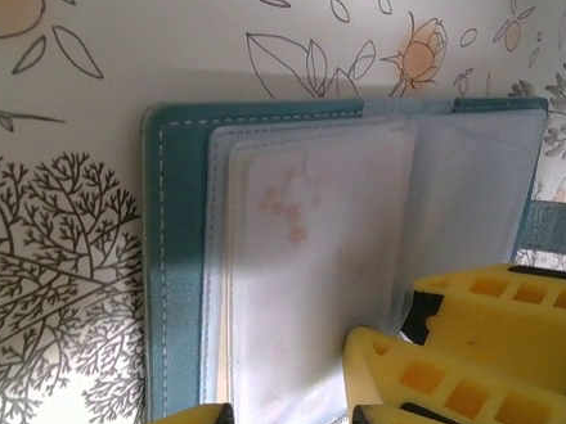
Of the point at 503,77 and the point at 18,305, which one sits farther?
the point at 503,77

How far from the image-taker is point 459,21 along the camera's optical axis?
5.83 inches

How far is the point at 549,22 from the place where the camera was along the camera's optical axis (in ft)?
0.59

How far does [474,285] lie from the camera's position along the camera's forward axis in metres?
0.15

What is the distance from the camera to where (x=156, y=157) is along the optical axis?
9.6 cm

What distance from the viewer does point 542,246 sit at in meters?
0.19

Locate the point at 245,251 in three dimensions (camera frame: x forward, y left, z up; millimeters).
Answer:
(111, 8, -9)

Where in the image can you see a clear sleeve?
(306, 282)

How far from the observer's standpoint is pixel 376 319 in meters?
0.15

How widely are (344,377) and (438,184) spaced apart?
0.06 meters

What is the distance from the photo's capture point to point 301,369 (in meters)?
0.14

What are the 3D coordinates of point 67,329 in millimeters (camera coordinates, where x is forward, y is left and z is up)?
(98, 43, -23)

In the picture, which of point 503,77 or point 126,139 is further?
point 503,77

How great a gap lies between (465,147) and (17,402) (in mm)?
137

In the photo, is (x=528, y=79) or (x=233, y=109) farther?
(x=528, y=79)

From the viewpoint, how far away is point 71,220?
0.09 m

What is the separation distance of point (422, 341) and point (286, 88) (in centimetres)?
8.7

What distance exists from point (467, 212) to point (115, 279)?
116mm
